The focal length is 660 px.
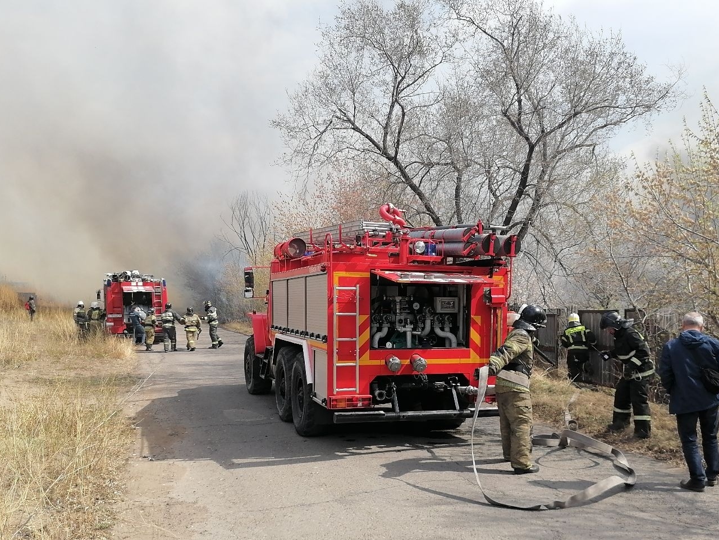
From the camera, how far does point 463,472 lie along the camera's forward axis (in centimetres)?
604

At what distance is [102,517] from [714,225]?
284 inches

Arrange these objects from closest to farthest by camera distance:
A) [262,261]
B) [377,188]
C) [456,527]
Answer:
[456,527], [377,188], [262,261]

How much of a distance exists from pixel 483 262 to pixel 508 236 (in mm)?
479

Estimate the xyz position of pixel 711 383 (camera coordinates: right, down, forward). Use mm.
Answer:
(2886, 930, 5222)

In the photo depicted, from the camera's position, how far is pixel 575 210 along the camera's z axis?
1204 centimetres

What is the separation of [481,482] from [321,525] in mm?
1647

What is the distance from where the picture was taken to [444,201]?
15.5m

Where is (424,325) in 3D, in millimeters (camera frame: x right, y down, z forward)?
(754, 633, 7542)

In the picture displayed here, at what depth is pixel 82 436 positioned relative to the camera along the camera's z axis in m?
6.75

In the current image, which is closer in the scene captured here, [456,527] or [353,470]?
[456,527]

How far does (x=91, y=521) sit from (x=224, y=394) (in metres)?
6.86

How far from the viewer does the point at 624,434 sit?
7.19m

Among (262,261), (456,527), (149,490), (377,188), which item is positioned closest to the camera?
(456,527)

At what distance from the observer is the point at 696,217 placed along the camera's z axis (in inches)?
310

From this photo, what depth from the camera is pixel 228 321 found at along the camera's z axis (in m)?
45.9

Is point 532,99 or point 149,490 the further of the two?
point 532,99

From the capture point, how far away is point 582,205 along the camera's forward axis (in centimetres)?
1305

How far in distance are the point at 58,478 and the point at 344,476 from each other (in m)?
2.34

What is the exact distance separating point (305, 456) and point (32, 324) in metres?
18.7

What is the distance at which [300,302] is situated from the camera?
327 inches

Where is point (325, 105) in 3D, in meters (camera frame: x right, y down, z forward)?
(-0.76, -3.67, 14.79)
